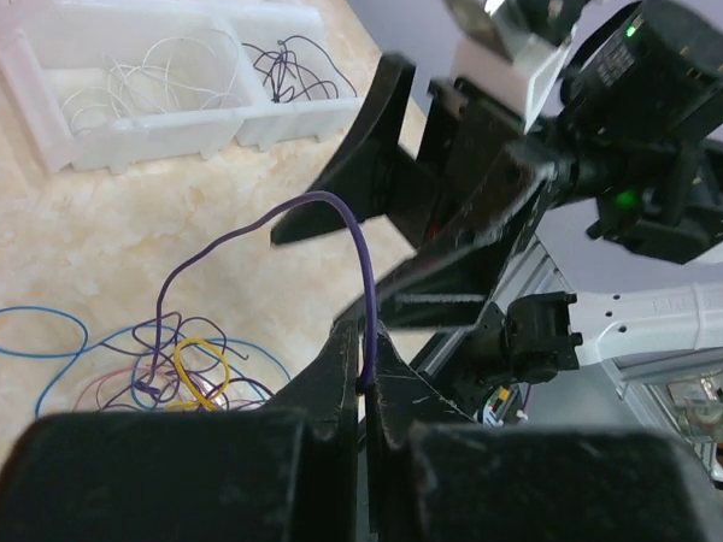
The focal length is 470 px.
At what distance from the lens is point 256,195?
1.641 feet

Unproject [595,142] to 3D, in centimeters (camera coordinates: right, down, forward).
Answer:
(12.8, -7.0, 25.5)

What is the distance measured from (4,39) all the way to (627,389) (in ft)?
3.131

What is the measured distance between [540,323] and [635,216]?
23.7 centimetres

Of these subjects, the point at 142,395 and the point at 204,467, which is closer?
the point at 204,467

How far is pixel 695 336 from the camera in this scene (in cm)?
43.7

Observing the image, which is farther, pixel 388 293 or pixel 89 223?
pixel 89 223

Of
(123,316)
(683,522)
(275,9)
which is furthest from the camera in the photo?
(275,9)

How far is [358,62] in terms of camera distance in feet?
2.293

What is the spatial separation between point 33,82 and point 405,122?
0.483 m

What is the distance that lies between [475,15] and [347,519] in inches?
7.69

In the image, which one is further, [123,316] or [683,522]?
[123,316]

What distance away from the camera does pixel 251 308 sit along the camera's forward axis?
0.450 m

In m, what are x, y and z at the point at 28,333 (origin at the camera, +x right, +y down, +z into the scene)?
(-0.241, 0.045, 0.336)

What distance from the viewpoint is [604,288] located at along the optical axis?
78.9 centimetres

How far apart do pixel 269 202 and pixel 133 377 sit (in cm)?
22.5

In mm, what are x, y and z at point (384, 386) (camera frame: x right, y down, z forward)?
(5, 22, 91)

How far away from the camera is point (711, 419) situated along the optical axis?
0.859 m

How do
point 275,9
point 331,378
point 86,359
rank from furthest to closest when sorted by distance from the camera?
1. point 275,9
2. point 86,359
3. point 331,378

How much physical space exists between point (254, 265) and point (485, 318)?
12.93 inches

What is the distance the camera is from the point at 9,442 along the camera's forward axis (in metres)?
0.309

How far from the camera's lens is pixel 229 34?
449 mm

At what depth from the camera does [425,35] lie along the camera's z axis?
750 mm
